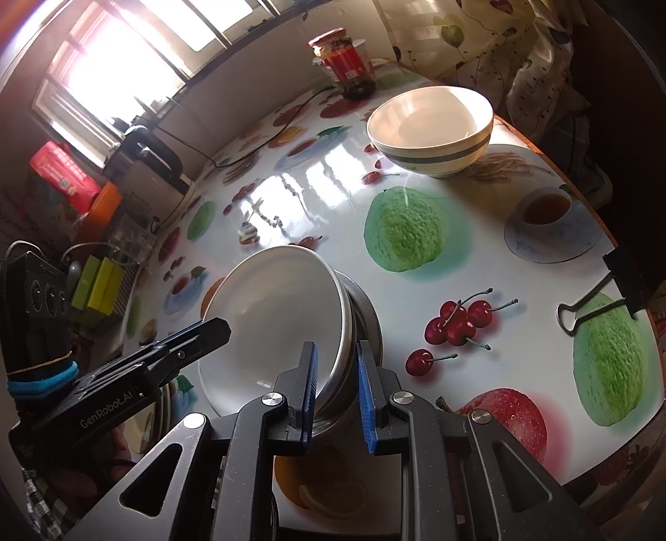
Input: Report the depth value at point (183, 98). Use cm.
Output: 45.2 centimetres
Input: Let me know the depth of point (128, 225). Use cm.
Output: 44.9 centimetres
Input: For this image, determine the depth of point (496, 302). Use cm.
Output: 14.5 centimetres
Input: In this picture, how far from the camera is point (378, 157), in cm?
Output: 26.1 centimetres
Input: How far are point (128, 225) and point (496, 302) from each other, in cm?
Output: 67.9 centimetres
Input: Which one is closer to the lens, point (437, 132) or point (476, 442), in this image?
Output: point (476, 442)
Input: Give an estimate of the distance between point (476, 442) and point (437, 132). Use cm.
Output: 24.7 centimetres
Input: How far is point (423, 124) from where the picture was taken, in cm?
Output: 20.0 centimetres
